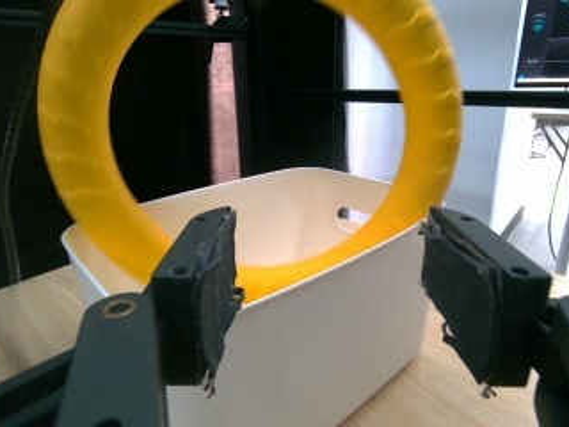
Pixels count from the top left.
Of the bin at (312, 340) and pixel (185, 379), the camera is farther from the bin at (312, 340).
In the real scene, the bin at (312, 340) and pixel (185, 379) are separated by 0.16 m, point to point.
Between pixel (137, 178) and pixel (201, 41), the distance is 0.56 m.
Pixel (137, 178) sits 1.38 m from the camera.
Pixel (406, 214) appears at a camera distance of 0.27 m.
